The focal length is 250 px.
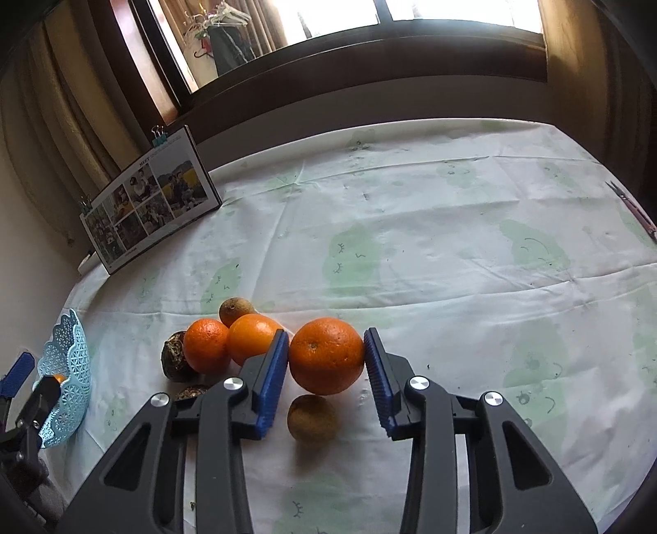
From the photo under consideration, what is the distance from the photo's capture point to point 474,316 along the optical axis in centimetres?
13.5

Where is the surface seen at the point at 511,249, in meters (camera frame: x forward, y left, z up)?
(0.154, -0.140, 0.016)

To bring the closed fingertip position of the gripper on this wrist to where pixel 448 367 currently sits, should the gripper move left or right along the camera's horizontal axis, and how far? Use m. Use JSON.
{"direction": "right", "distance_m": 0.067}

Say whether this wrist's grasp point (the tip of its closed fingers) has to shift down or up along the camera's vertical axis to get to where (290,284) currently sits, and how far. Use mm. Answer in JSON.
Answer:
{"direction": "up", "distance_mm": 25}

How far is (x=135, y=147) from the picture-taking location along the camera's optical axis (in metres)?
0.617

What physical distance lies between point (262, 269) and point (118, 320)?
242mm

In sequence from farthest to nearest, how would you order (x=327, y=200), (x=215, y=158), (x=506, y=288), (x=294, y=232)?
1. (x=215, y=158)
2. (x=327, y=200)
3. (x=294, y=232)
4. (x=506, y=288)

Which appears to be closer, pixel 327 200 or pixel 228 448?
pixel 228 448

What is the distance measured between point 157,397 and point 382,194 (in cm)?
24.6

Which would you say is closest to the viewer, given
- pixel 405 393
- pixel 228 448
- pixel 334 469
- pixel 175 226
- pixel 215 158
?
pixel 228 448

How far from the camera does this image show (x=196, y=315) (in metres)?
0.213

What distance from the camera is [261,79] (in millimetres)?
510

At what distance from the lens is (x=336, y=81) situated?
1.651 feet

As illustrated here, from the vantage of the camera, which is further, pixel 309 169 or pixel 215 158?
pixel 215 158

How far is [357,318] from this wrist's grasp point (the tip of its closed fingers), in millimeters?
39

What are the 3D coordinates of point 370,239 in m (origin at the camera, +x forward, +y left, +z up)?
(0.207, -0.036, 0.026)

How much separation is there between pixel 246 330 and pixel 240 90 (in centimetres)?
68.8

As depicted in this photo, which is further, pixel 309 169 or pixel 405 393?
pixel 309 169

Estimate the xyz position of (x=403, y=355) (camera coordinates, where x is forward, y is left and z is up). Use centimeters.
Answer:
(13.6, -4.4, -4.9)

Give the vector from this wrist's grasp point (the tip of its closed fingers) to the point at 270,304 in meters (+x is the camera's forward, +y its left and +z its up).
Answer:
(0.065, 0.045, 0.011)

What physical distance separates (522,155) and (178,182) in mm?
492

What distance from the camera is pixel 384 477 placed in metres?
0.093

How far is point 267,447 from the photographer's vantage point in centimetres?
12.0

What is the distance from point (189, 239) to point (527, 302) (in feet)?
1.265

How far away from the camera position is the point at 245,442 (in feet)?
0.410

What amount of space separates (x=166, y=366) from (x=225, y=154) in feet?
2.296

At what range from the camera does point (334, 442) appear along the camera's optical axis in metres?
0.114
